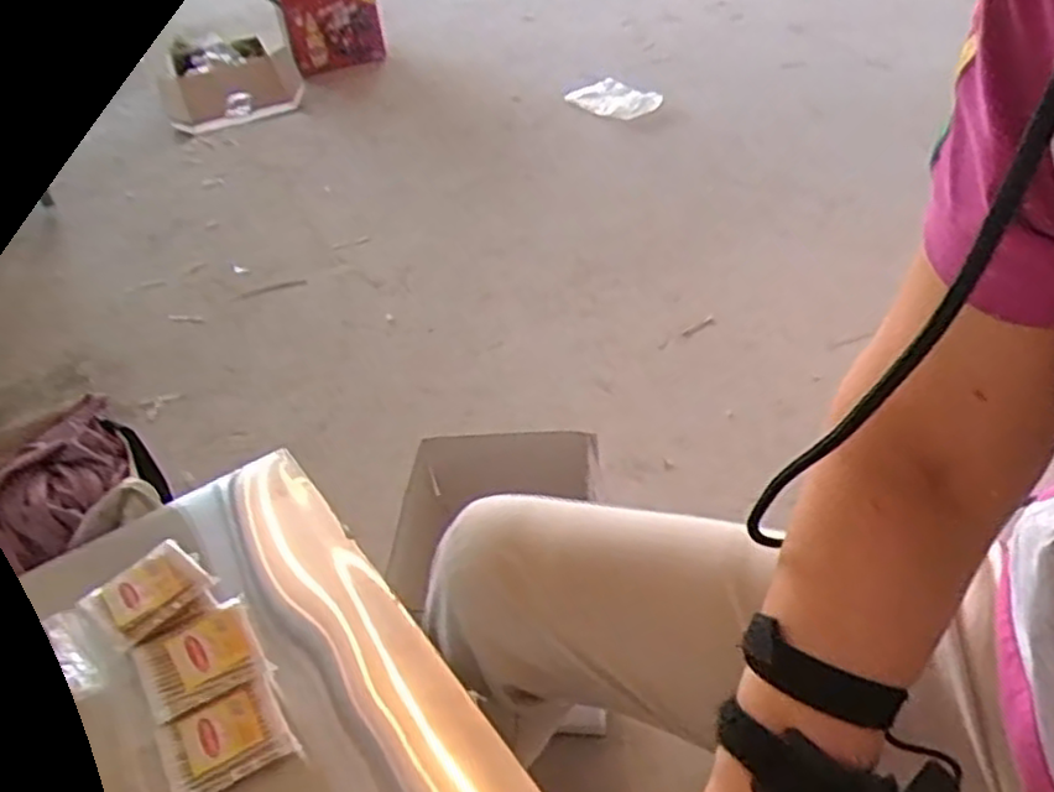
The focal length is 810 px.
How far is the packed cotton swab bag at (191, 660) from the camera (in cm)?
52.6
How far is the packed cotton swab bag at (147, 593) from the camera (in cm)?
55.0
